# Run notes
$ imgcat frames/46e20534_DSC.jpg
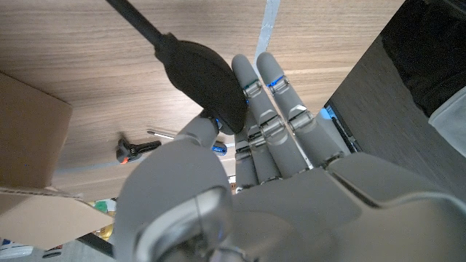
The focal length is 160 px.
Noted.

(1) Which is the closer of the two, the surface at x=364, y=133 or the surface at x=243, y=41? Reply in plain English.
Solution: The surface at x=243, y=41.
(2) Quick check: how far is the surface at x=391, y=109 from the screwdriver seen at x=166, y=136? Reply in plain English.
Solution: Roughly 169.8 cm in a straight line.
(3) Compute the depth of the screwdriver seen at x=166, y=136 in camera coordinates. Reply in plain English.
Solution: Roughly 38.1 cm from the viewpoint.
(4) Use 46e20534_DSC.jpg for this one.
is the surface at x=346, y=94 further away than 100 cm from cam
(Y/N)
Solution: Y
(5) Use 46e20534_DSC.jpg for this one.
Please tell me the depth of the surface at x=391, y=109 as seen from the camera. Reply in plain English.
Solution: Maybe 128.9 cm.
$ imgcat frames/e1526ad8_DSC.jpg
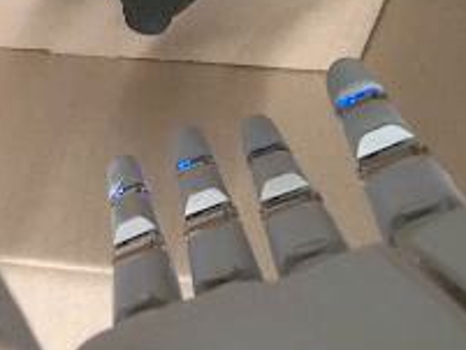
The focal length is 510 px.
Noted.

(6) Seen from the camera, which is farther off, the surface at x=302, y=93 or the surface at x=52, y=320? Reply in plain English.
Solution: That would be the surface at x=302, y=93.
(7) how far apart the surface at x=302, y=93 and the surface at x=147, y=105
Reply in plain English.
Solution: Roughly 8.4 cm in a straight line.
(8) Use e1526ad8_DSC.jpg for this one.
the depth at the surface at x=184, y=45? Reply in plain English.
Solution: The camera is 28.3 cm from the surface at x=184, y=45.
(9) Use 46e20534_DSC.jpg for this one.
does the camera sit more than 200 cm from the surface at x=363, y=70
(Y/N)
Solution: N
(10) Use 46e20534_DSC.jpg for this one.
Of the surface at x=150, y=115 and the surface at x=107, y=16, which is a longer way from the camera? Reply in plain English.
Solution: The surface at x=150, y=115 is the more distant one.
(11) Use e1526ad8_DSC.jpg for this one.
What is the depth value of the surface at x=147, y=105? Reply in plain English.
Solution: The depth is 26.7 cm.
